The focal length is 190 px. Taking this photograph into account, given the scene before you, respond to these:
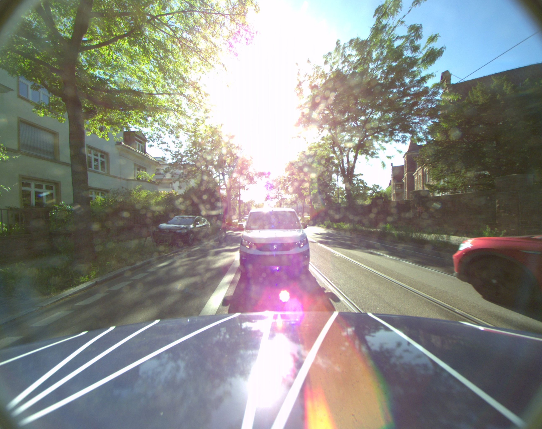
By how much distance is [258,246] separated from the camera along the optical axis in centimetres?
436

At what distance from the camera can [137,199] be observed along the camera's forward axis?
17.2 m

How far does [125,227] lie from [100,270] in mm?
7511

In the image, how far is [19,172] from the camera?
1039 cm

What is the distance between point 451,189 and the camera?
15875 mm

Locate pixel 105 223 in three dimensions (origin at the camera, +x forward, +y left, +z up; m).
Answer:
(9.94, 8.69, -0.36)

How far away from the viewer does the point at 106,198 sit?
1068 centimetres

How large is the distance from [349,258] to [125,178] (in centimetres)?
2101

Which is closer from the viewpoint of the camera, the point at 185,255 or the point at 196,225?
the point at 185,255

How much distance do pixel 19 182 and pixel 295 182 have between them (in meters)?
38.5

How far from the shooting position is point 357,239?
12175 mm

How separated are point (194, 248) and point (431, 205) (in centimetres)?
1434

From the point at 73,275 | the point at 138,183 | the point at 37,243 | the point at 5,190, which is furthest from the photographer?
the point at 138,183

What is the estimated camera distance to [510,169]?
14432 mm

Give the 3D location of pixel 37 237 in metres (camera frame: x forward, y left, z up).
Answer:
(6.94, 8.56, -0.75)

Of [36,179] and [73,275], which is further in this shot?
[36,179]

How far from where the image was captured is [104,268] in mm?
5582

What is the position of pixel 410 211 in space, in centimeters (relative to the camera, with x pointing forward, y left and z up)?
(1337, -976, 34)

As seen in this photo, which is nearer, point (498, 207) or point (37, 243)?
point (37, 243)

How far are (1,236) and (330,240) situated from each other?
45.8ft

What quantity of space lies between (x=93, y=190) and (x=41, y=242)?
33.6ft

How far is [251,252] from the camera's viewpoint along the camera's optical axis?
14.9 ft

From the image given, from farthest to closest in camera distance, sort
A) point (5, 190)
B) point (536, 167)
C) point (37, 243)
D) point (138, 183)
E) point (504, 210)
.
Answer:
point (138, 183) > point (536, 167) > point (5, 190) > point (504, 210) > point (37, 243)
